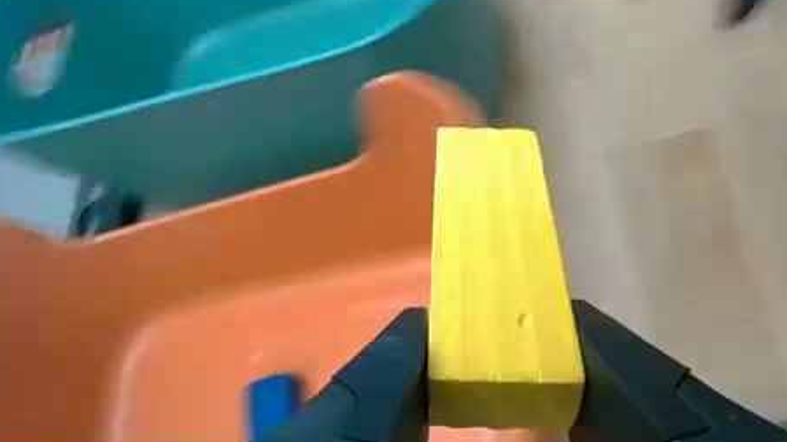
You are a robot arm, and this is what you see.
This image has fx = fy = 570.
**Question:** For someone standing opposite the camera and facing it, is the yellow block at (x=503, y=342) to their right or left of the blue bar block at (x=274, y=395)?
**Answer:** Left.

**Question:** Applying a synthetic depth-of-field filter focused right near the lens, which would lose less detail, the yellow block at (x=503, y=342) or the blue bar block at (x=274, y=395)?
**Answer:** The yellow block.

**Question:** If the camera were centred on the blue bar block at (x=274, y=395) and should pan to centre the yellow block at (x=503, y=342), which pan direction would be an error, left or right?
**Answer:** Left.

